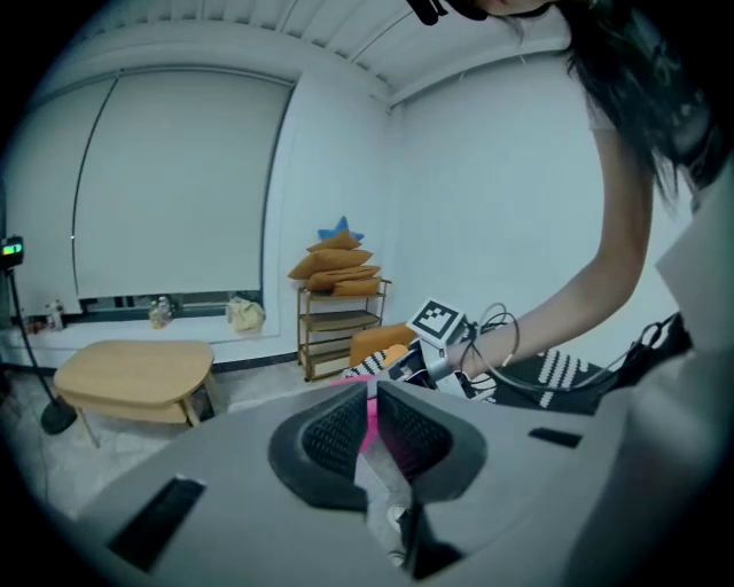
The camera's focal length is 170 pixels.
[request] How far are the point at 390,228 and the point at 440,247 from each other, in feet? Digits only.
[reply] 1.9
[request] Estimate how far from the lens the point at 293,342 is. Give it in feet. Digits only.
[reply] 4.7
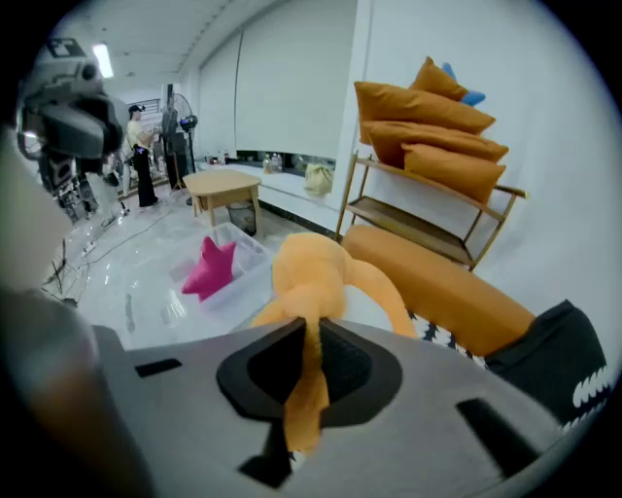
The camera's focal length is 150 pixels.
[request] How far are the point at 219,149 and the point at 321,152 from each other, in feet? Digits only.
[reply] 7.1
[request] Estimate how far from the lens the point at 321,152 is. Give it in feet. Digits only.
[reply] 3.8
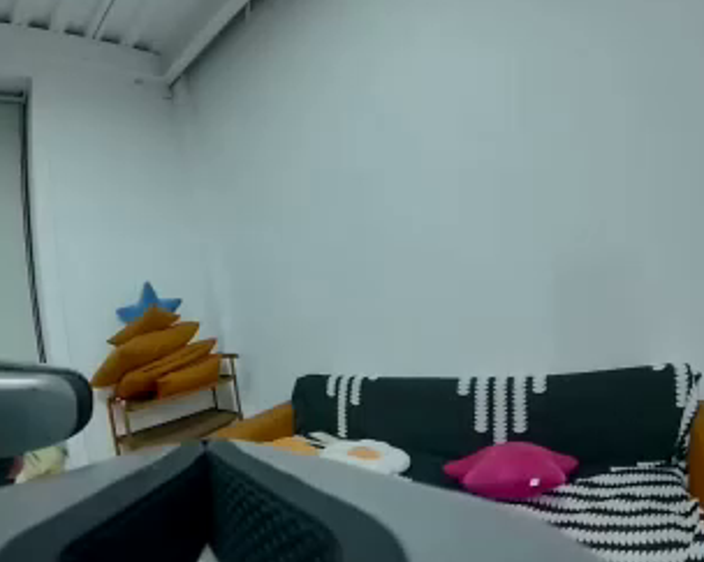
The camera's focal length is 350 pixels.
[request] How far are the point at 404,169 and the point at 253,209 from each other, in feet? Digits only.
[reply] 2.9
[request] Estimate how far from the lens the point at 374,322 is. Give it in feet. Digits only.
[reply] 5.3
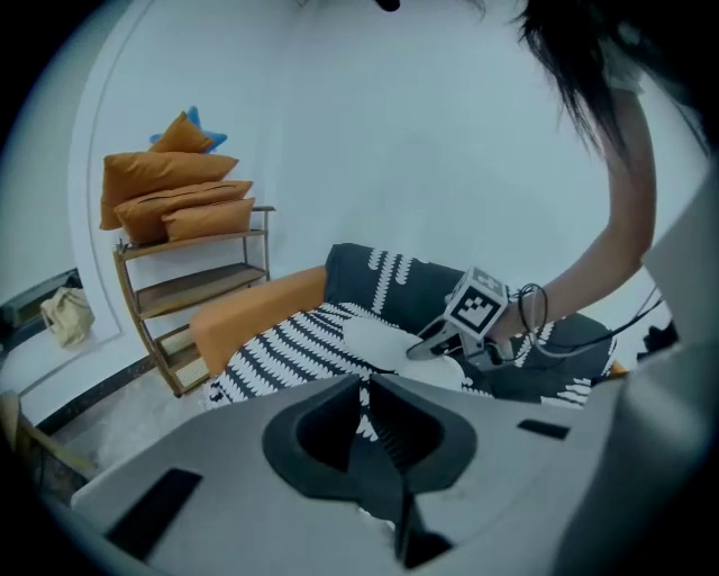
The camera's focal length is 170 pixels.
[request] How far are the point at 274,235 and the point at 224,224 from each other, in feet? Digits only.
[reply] 1.5
[request] Estimate how far from the lens the point at 274,235 is. Give it in feet. Digits only.
[reply] 3.3
